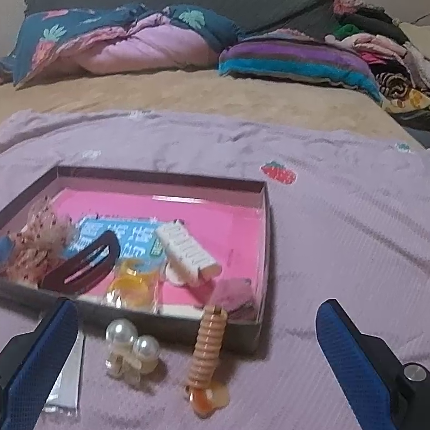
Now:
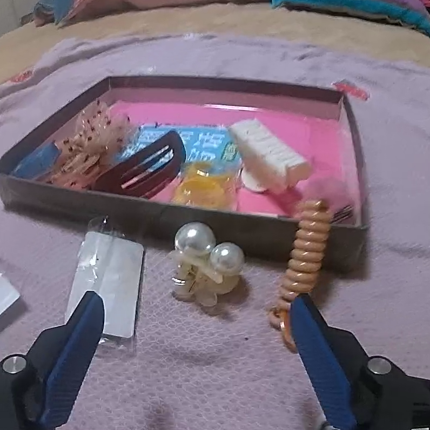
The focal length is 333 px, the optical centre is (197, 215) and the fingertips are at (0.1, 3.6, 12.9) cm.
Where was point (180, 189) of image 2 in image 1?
[112, 286]
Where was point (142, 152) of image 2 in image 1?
[82, 252]
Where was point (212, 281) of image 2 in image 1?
[134, 367]
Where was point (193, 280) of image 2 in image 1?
[120, 364]
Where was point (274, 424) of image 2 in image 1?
out of view
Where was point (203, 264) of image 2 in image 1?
[127, 353]
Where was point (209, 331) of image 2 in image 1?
[135, 403]
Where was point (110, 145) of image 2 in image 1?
[55, 243]
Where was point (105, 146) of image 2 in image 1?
[52, 243]
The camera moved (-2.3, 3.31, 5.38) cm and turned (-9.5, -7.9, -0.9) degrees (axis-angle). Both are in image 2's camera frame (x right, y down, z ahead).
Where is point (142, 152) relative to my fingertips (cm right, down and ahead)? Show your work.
In image 1: (82, 252)
Lens distortion: too large to triangulate
Estimated depth ≈ 26.0 cm
Right of the camera = (x - centre x) · depth / focal length = (142 - 197) · 26.0 / 333 = -4.3 cm
Down from the camera = (y - centre y) · depth / focal length = (152 - 215) · 26.0 / 333 = -4.9 cm
Offset = (right, down, depth) - fingertips = (-4.3, -4.9, 26.0) - (0.1, 3.6, 12.9) = (-4.4, -8.5, 13.1) cm
Between the fingers? no
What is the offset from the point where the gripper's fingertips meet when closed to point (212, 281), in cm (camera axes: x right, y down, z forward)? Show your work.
In image 1: (134, 367)
Lens distortion: too large to triangulate
Estimated depth ≈ 18.4 cm
Right of the camera = (x - centre x) · depth / focal length = (212 - 197) · 18.4 / 333 = 0.8 cm
Down from the camera = (y - centre y) · depth / focal length = (281 - 215) · 18.4 / 333 = 3.6 cm
Offset = (right, down, depth) - fingertips = (0.8, 3.6, 18.4) - (0.1, 3.6, 12.9) = (0.7, 0.0, 5.5) cm
Between the fingers? no
